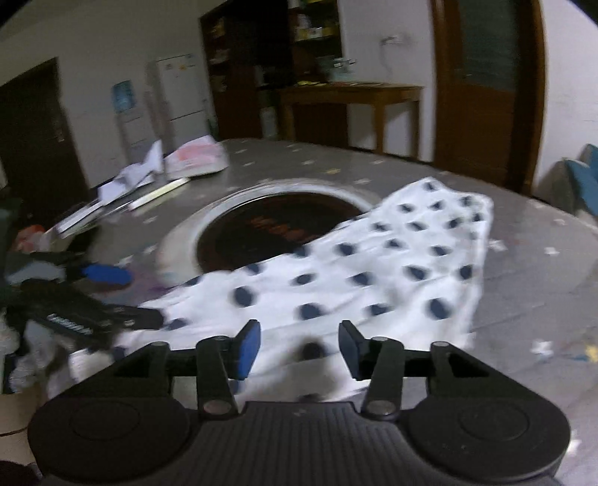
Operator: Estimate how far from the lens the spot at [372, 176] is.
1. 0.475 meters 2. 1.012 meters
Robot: 1
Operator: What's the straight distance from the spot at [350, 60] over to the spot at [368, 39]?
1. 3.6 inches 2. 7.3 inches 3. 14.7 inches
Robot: 3
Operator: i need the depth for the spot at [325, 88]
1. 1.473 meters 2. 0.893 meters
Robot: 1
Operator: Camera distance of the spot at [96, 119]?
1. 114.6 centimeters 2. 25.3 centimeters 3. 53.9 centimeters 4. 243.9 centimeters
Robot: 4
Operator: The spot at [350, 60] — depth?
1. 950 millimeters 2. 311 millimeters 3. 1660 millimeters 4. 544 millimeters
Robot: 3
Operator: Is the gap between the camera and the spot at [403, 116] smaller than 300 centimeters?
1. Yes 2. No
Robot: 1
